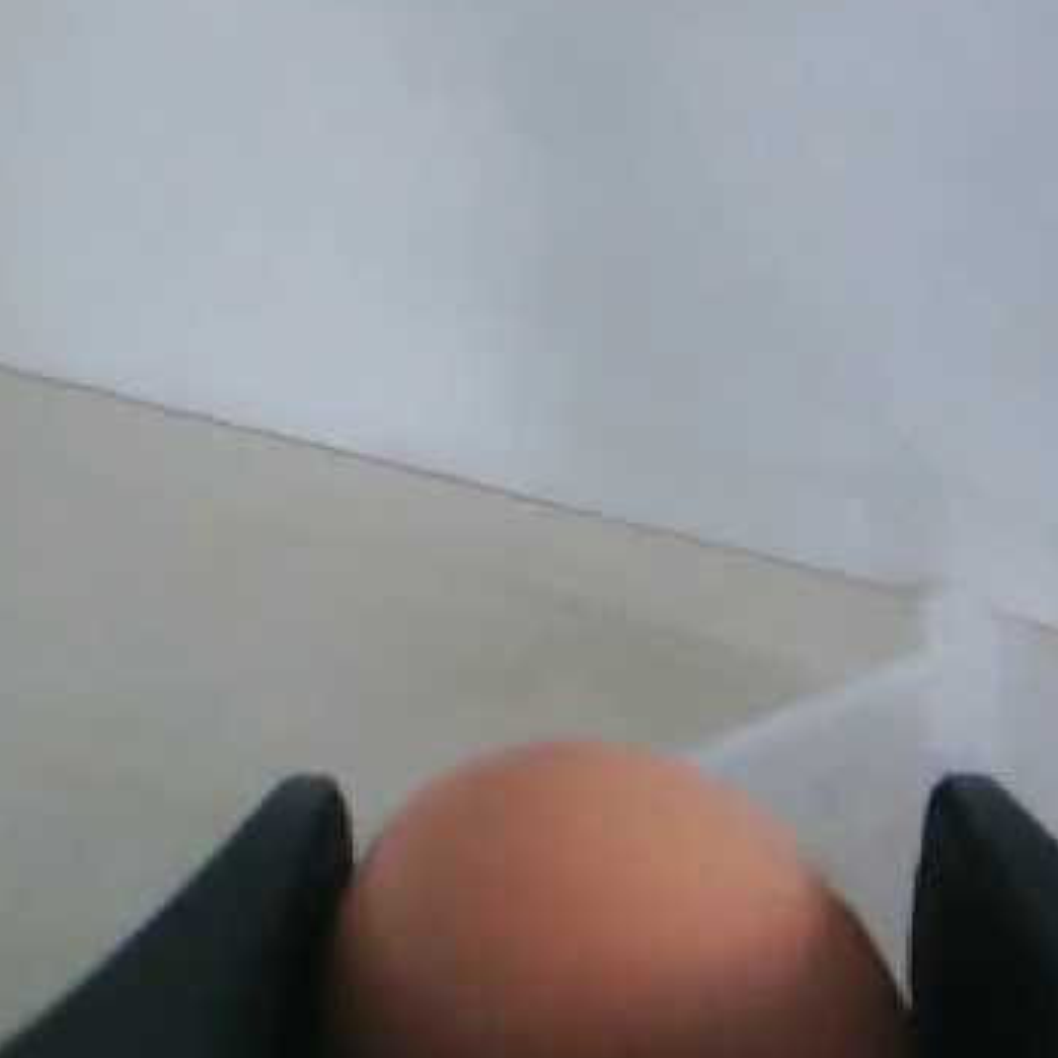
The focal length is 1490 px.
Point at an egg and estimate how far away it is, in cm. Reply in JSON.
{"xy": [621, 1050], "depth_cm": 9.3}
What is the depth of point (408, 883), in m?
0.103
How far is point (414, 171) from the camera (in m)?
0.549
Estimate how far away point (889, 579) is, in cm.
58.0
